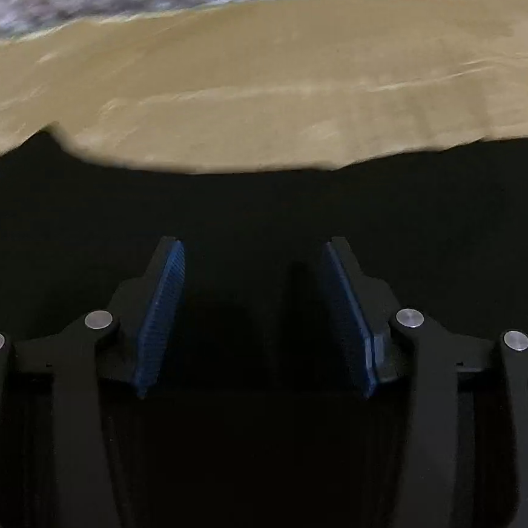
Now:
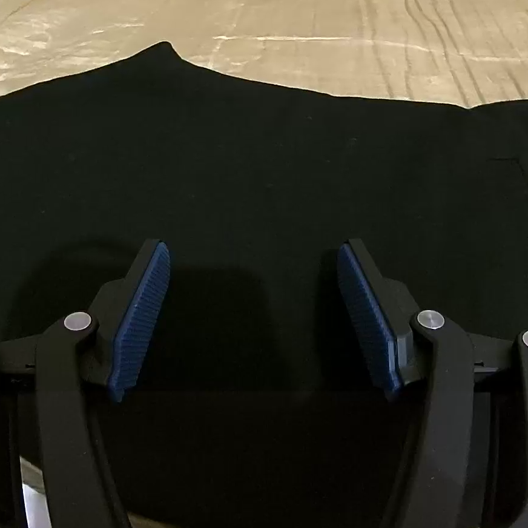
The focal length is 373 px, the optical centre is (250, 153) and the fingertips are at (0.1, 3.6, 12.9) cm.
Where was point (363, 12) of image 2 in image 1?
[258, 50]
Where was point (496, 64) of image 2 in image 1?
[397, 93]
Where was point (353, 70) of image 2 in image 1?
[234, 129]
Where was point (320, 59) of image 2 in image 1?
[201, 119]
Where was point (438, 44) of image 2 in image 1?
[333, 79]
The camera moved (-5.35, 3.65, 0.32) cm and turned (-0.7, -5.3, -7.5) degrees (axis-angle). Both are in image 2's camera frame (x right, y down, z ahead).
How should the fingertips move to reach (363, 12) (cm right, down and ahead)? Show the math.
Same point in image 1: (258, 50)
Lens distortion: too large to triangulate
Depth by eye ≈ 29.4 cm
Right of the camera ≈ 9.6 cm
Down from the camera ≈ -12.1 cm
Offset = (right, down, depth) - fingertips = (9.6, -12.1, 29.4) - (0.1, 3.6, 12.9) = (9.5, -15.7, 16.5) cm
Would the fingertips close on that exact spot? no
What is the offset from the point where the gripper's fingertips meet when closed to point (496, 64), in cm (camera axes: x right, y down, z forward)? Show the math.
Same point in image 1: (397, 93)
Lens distortion: too large to triangulate
Depth by eye ≈ 22.8 cm
Right of the camera ≈ 18.3 cm
Down from the camera ≈ -6.6 cm
Offset = (right, down, depth) - fingertips = (18.3, -6.6, 22.8) - (0.1, 3.6, 12.9) = (18.2, -10.2, 9.9) cm
Would the fingertips close on that exact spot? no
